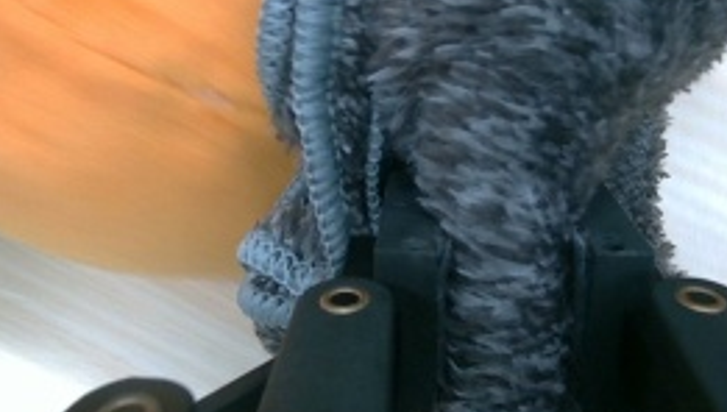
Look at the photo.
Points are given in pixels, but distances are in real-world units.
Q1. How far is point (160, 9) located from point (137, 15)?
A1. 0.3 centimeters

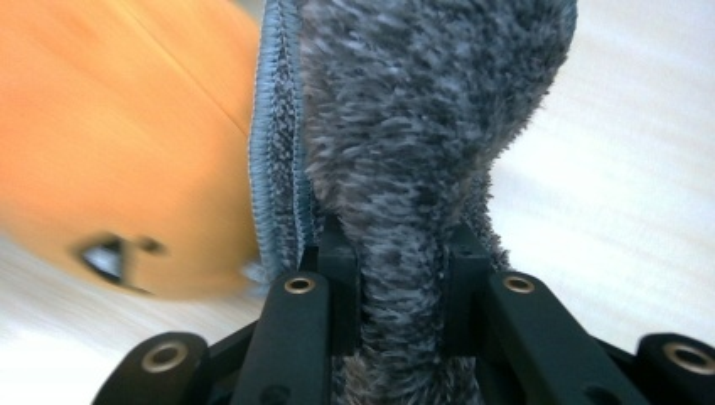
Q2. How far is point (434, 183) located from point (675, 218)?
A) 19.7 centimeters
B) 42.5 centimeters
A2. A

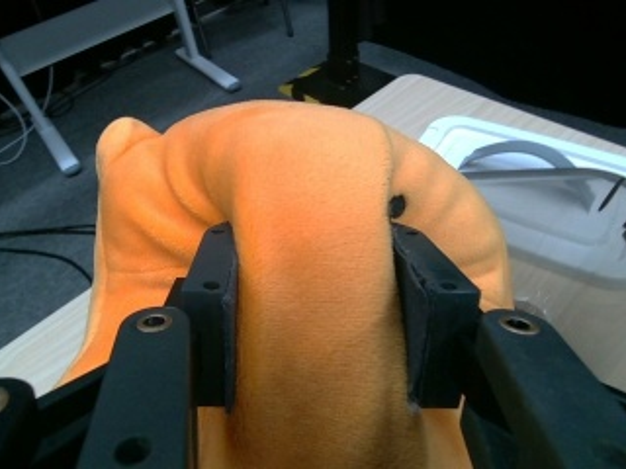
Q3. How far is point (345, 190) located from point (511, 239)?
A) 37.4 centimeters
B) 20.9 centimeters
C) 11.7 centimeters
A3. A

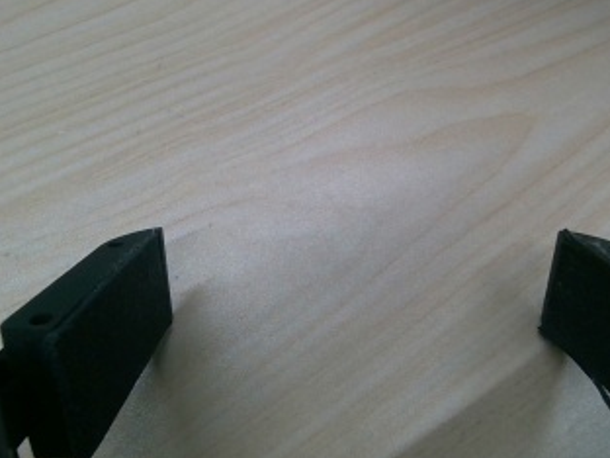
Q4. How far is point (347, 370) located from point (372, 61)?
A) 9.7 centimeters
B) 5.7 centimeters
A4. A

